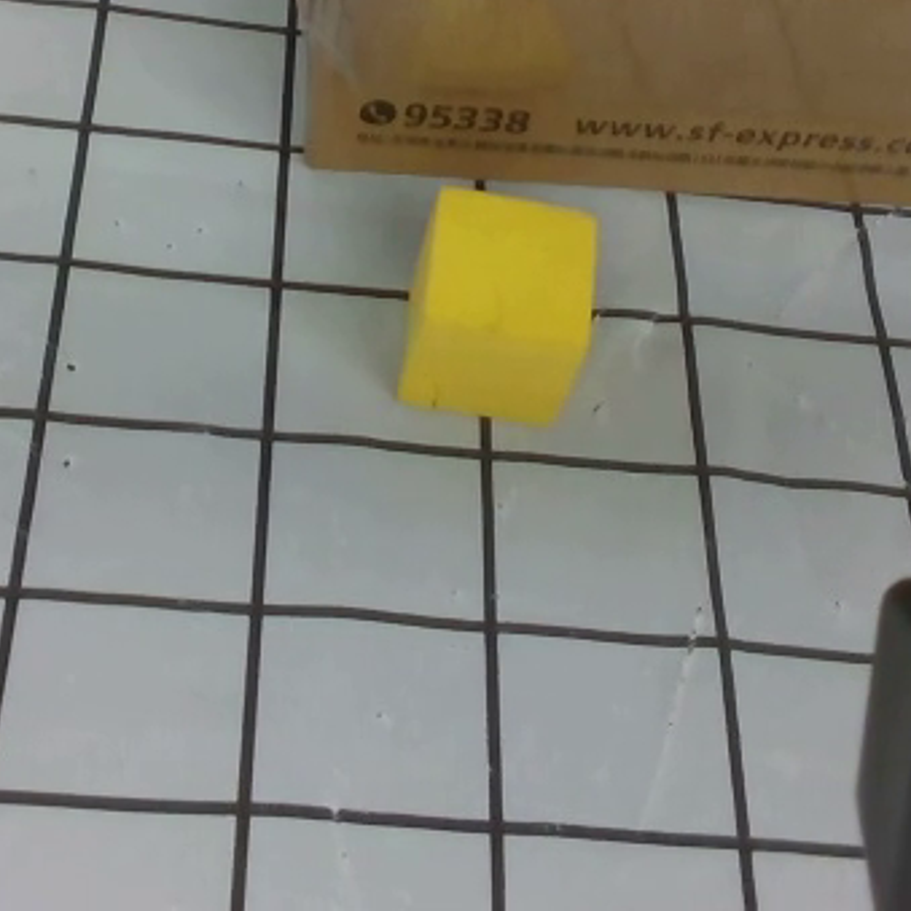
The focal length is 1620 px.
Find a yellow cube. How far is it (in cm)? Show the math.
Pixel: (501, 299)
Endpoints: (486, 418), (519, 198)
Span in the image = √((519 - 486)² + (418 - 198)²) = 222 px
Actual span ≈ 5.0 cm
Distance = focal length × actual span / span in the image = 1620 × 5.0 / 222 = 36.5 cm
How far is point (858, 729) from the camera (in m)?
0.336
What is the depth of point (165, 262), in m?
0.381
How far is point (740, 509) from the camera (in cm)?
36.2
